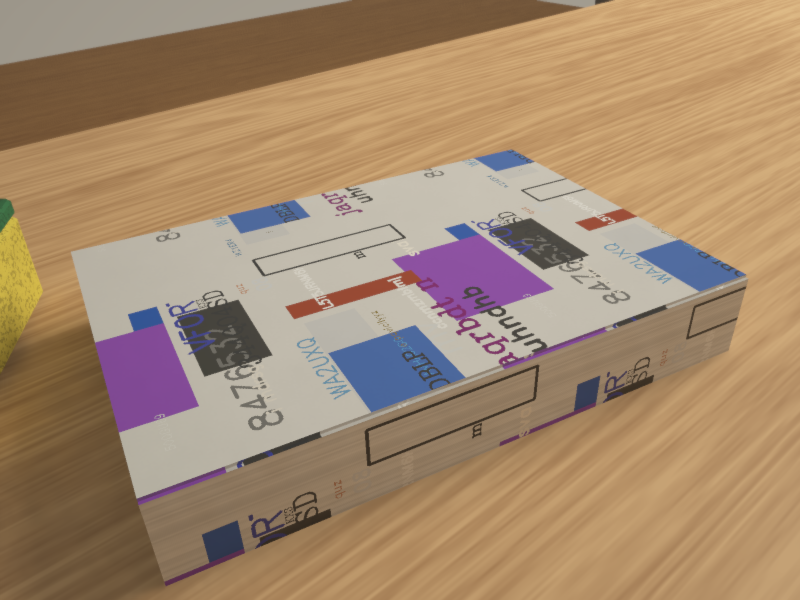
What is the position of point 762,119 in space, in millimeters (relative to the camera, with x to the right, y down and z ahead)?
(211, -105, 412)

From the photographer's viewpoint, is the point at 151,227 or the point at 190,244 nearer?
the point at 190,244

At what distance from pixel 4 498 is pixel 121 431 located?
0.161 ft

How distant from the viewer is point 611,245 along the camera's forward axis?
232 mm

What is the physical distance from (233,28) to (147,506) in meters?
4.88

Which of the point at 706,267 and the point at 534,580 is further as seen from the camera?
the point at 706,267

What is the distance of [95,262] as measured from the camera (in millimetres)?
233

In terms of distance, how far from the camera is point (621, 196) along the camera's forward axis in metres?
0.33

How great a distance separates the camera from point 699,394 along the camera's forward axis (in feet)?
0.69

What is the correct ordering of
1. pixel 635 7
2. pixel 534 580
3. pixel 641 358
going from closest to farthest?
pixel 534 580, pixel 641 358, pixel 635 7

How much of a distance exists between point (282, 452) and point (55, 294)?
15.8cm

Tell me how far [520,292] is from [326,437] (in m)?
0.08

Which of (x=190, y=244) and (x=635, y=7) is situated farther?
(x=635, y=7)

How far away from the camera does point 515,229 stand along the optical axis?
244 millimetres

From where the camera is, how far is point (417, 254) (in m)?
0.23

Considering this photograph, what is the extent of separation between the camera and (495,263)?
0.23m

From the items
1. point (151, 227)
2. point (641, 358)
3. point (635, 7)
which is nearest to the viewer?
point (641, 358)

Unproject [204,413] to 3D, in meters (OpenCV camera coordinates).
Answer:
(-0.047, 0.027, 0.169)

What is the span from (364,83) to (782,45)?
332 millimetres

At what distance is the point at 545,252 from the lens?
0.23m

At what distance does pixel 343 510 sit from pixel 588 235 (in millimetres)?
124

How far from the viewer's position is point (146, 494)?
0.15 meters

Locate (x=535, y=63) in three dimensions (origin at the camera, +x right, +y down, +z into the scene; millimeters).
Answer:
(101, -177, 529)
